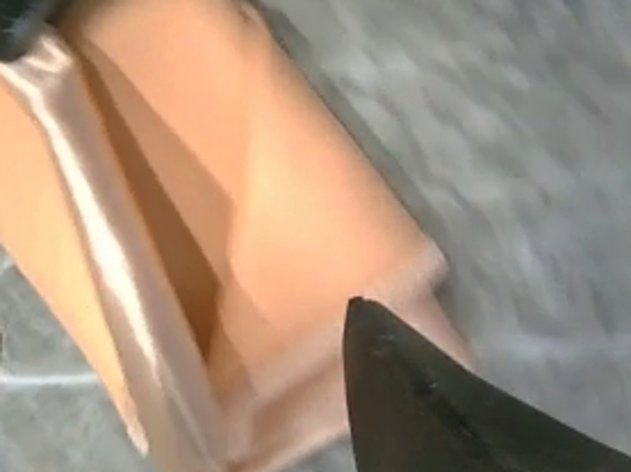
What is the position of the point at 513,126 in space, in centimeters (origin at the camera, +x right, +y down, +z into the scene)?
(4.6, -2.6, 21.7)

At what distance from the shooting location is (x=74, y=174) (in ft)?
0.67

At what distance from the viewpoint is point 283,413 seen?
8.75 inches

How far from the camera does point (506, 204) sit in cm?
22.2

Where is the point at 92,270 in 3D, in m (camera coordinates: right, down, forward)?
(-0.051, 0.008, 0.201)

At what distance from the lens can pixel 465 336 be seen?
0.763 feet

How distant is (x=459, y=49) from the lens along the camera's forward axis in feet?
0.70

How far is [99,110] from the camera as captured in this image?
8.69 inches

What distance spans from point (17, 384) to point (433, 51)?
0.15 m

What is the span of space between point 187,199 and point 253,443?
0.06 meters

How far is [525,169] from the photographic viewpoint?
0.22 metres

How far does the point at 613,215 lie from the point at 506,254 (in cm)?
2.6

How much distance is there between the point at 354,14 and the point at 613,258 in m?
0.08

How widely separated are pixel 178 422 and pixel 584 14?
12.9cm

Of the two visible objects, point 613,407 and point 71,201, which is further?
point 613,407

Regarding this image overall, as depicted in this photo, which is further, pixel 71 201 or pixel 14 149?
pixel 14 149

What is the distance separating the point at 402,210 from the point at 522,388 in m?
0.06

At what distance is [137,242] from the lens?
20.1 cm

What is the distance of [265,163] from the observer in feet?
0.71

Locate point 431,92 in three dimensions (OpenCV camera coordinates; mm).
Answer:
(27, -34, 218)
